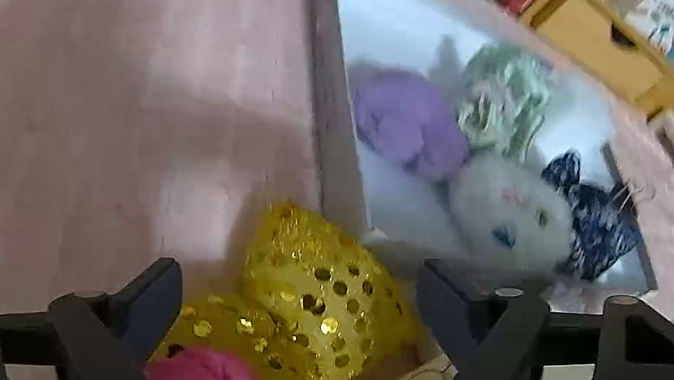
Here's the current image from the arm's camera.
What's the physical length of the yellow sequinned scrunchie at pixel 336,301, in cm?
7.2
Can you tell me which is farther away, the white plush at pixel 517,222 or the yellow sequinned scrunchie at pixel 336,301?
white plush
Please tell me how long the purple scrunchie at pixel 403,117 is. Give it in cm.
7.5
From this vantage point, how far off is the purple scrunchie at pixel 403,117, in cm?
28.7
